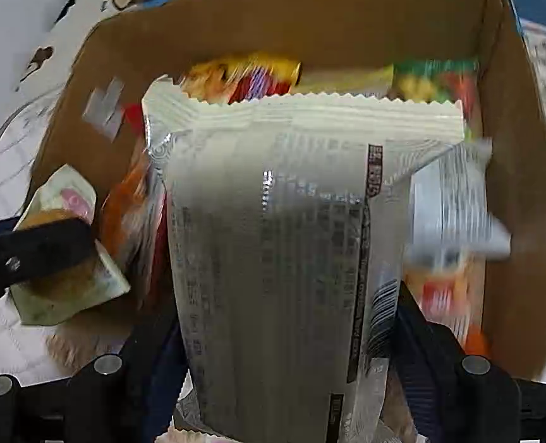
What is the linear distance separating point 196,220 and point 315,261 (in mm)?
28

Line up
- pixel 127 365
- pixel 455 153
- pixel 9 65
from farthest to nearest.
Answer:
pixel 9 65 > pixel 455 153 > pixel 127 365

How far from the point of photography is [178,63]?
0.33 m

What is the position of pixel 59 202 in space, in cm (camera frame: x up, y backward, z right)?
(0.7, -16.5, -10.1)

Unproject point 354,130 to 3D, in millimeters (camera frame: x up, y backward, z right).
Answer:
(21, -86, 19)

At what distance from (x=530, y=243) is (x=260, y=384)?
0.16 meters

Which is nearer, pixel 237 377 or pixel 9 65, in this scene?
pixel 237 377

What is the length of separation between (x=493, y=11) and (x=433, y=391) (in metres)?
0.24

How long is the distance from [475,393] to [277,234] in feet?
0.18

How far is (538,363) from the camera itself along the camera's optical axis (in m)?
0.14

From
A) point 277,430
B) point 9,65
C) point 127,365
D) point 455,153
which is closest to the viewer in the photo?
point 127,365

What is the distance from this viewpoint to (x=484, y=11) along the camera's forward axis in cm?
20.9

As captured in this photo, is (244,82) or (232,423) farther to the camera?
(244,82)

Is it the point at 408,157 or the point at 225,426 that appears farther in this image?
the point at 225,426

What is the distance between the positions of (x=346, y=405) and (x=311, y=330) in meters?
0.03

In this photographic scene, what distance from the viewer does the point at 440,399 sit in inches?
2.74

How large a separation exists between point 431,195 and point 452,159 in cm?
3.3

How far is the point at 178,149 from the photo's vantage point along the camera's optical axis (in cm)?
8.8

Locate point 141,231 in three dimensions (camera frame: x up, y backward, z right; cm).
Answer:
(-0.9, -28.9, -10.1)

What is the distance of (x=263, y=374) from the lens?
9.6 cm

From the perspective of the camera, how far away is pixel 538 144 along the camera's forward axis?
167 mm

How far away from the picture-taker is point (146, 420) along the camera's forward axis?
6.9 cm

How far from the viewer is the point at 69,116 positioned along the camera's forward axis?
10.97 inches
